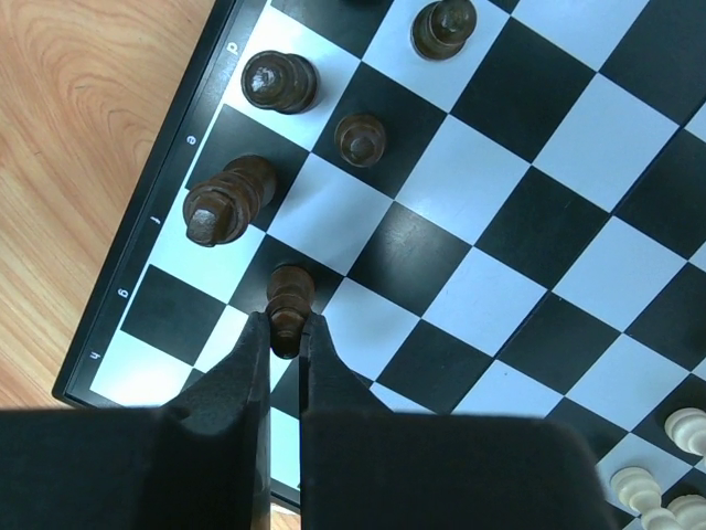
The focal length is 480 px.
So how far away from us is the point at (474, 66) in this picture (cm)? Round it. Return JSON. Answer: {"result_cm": 15}
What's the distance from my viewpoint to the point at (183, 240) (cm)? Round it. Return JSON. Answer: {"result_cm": 16}
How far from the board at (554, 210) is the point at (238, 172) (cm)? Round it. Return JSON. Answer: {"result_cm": 10}
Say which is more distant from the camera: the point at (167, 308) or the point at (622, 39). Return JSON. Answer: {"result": "point at (167, 308)"}
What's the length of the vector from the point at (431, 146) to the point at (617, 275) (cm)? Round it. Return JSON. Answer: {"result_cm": 8}
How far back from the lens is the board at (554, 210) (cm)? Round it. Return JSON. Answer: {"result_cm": 16}
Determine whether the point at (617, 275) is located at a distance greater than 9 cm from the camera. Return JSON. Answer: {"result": true}
